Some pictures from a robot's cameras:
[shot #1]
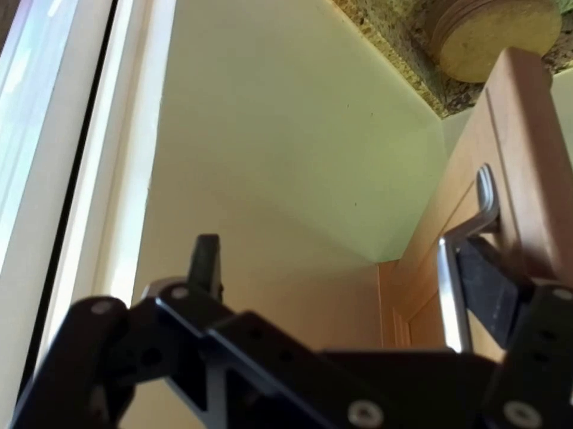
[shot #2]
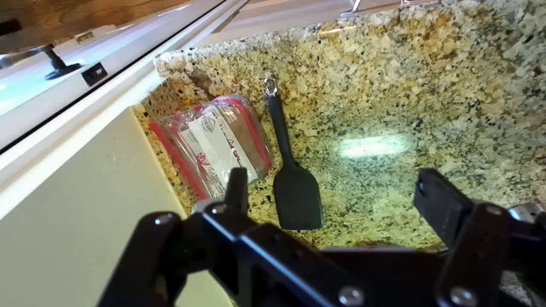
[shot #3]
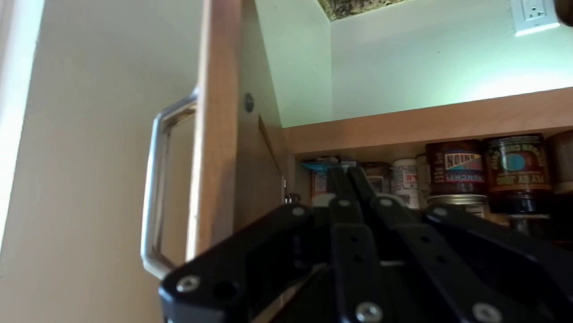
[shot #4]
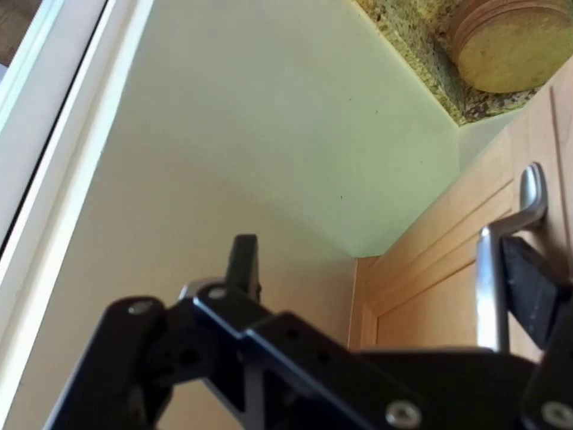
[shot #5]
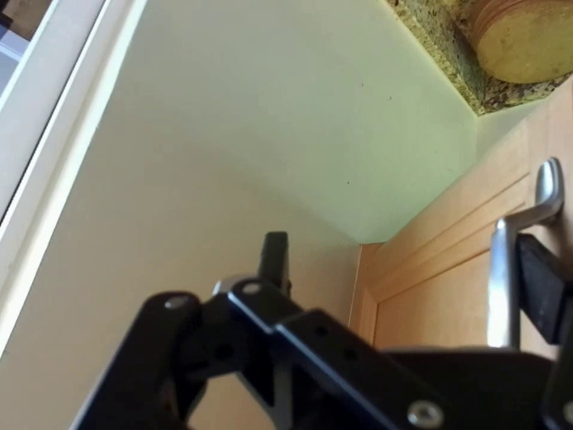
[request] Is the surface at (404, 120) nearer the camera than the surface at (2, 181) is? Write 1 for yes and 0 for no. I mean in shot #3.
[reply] 0
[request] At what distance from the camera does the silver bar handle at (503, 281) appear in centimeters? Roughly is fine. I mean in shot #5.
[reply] 15 cm
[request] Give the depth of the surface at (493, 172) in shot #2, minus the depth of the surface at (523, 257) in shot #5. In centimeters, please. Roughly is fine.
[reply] 41 cm
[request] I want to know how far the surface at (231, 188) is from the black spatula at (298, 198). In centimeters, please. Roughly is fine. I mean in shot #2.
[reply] 52 cm
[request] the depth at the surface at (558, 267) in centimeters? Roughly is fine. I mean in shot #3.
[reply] 9 cm
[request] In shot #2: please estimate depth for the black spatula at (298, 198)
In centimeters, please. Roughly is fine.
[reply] 64 cm
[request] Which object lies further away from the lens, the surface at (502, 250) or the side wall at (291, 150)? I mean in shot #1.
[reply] the side wall at (291, 150)
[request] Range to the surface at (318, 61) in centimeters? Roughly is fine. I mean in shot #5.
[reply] 51 cm
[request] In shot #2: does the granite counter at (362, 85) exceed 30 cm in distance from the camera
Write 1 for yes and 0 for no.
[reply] 1
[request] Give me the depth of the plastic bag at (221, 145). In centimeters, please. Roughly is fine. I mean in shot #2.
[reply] 51 cm
